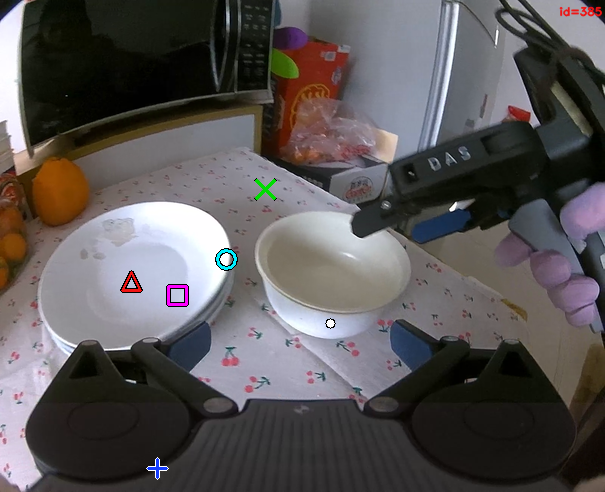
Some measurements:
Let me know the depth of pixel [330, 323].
about 17 cm
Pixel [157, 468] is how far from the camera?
about 4 cm
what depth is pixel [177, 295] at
about 20 cm
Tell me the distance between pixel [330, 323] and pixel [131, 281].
about 17 cm
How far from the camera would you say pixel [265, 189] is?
about 39 cm
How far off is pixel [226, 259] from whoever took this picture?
about 20 cm
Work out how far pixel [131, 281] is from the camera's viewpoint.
about 21 cm
